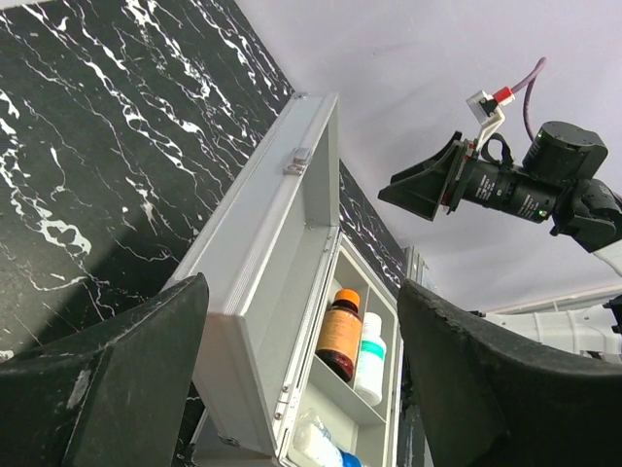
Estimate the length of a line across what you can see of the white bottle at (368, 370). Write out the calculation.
True size: about 10.2 cm
Endpoints: (366, 401), (374, 313)
Apparent size = sqrt((374 - 366)^2 + (401 - 313)^2) = 88 px
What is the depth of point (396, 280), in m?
0.82
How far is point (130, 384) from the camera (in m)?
0.09
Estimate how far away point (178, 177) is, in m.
0.43
